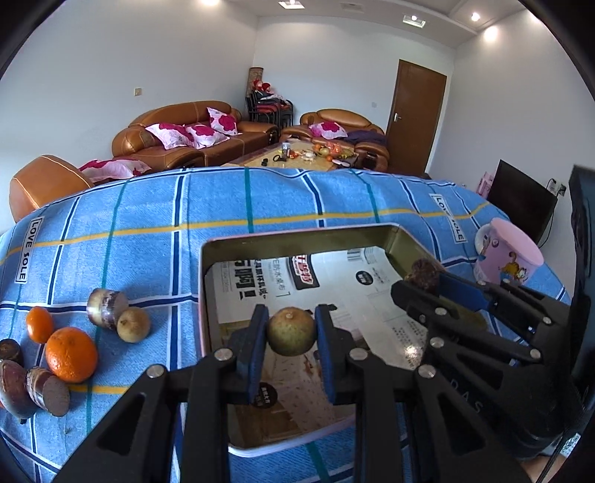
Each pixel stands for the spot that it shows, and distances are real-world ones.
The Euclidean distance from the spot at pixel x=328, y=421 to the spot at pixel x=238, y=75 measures 431.4 centimeters.
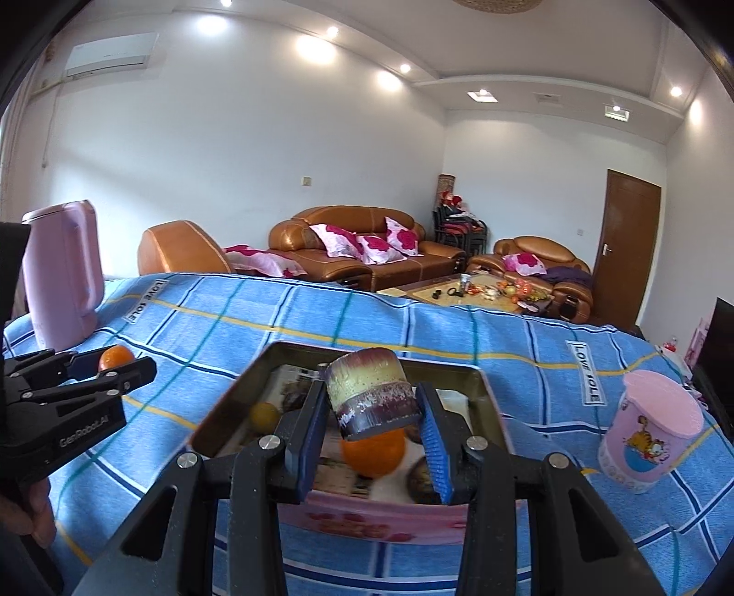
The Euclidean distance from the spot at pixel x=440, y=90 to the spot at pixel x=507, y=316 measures 429.5 centimeters.
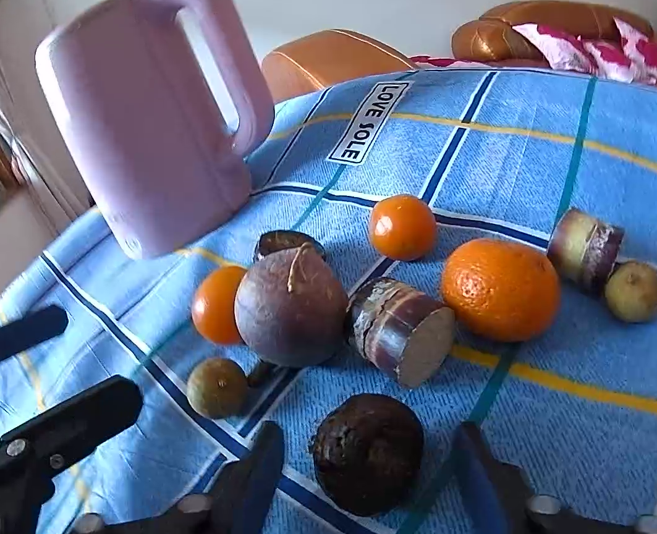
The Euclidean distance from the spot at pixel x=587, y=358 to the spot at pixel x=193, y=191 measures 27.8 centimeters.
